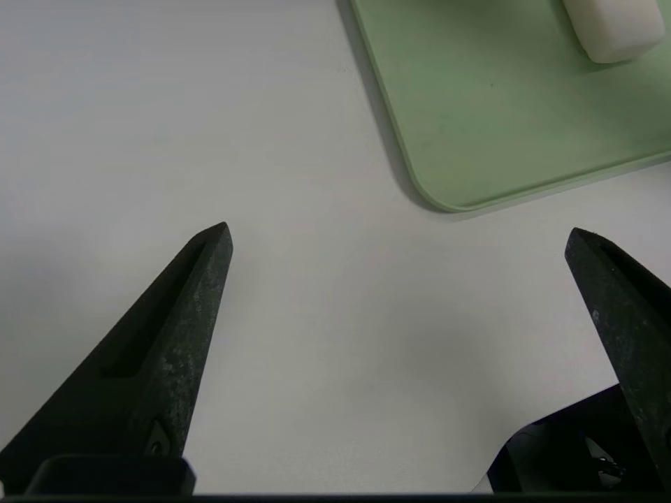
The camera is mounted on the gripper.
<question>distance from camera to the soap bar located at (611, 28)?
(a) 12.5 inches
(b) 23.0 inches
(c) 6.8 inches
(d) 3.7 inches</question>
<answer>a</answer>
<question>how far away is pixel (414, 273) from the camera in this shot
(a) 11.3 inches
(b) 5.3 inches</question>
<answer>a</answer>
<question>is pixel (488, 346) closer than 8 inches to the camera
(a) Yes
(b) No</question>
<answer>b</answer>
